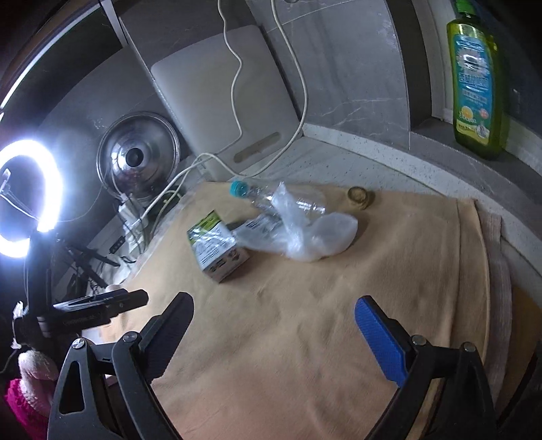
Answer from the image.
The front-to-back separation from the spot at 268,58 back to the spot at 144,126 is 14 cm.
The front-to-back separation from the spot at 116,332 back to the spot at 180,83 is 5 cm.
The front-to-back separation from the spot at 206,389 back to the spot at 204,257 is 10 cm.
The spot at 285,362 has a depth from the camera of 19 cm.
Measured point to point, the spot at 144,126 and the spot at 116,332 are 60 cm apart.
